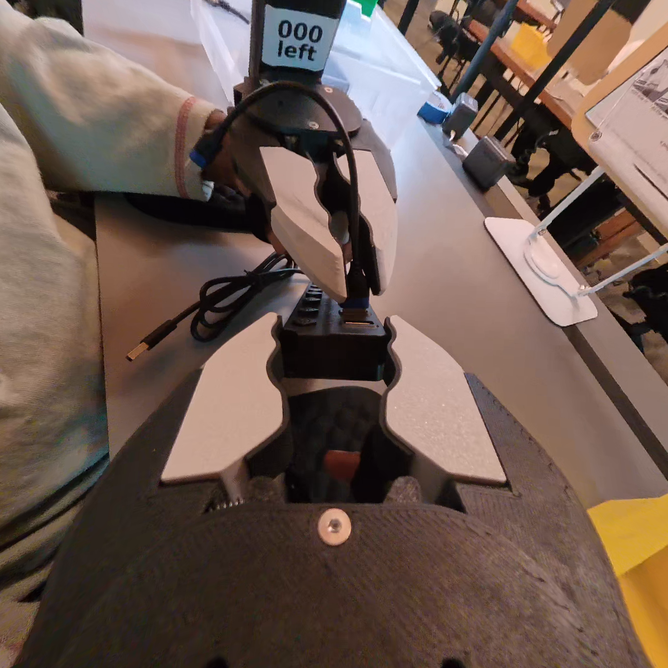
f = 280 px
Input: Which is closer to the camera if you compare the worktop near [451, 289] and the hub near [330, 343]?
Output: The hub
Input: The point at [142, 68] and the point at [548, 237]: which one is nearer to the camera?
Output: The point at [142, 68]
Input: What is the direct line distance between the worktop near [451, 289] and the point at [134, 97], in millimeters?
Output: 365 mm
Input: In this picture, how far from the camera is the point at [617, 303], in millimeters?
Output: 2159 mm
Input: Please tell me the depth of the point at [180, 447] as seen from the camera. Measure in millimeters.
Output: 67 mm
Input: the point at [495, 556] further from lens than the point at [306, 38]
True or false?
Output: False
Input: Estimate the camera's range to the point at [134, 97]. Measure in millimeters.
Output: 206 mm
Input: Tell me how far it is between the point at [548, 237] and the point at [495, 556]. Measure in millimeters.
Output: 713 mm
